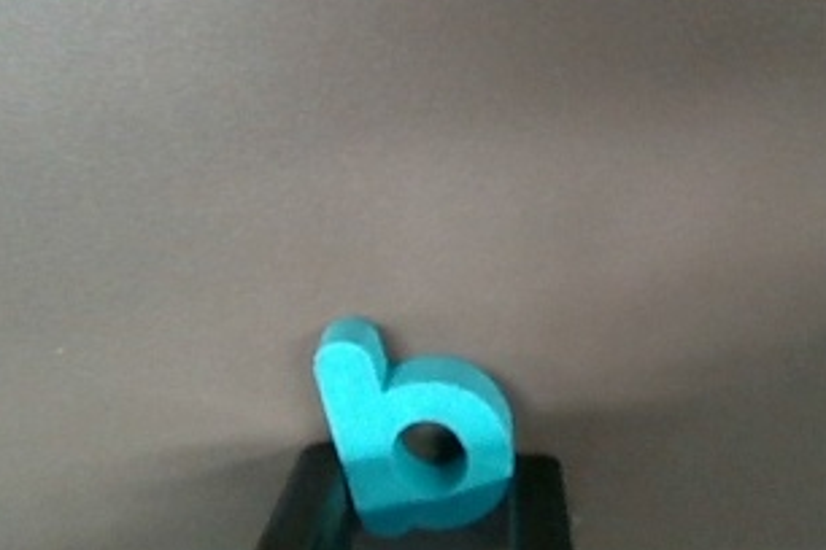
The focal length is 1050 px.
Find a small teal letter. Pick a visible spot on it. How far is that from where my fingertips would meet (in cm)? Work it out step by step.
Where the fingertips would meet: at (432, 516), depth ≈ 16.4 cm
Small teal letter: at (371, 400), depth ≈ 14.4 cm
Ahead = object depth − fingertip depth = 14.4 − 16.4 = -2.0 cm
Right of the fingertips ≈ -0.7 cm
Down from the fingertips ≈ -2.3 cm
Total distance = √(ahead² + right² + down²) = √((-2.0)² + (-0.7)² + (-2.3)²) = 3.1 cm
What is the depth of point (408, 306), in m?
0.149
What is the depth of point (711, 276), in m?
0.147
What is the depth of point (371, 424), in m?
0.146
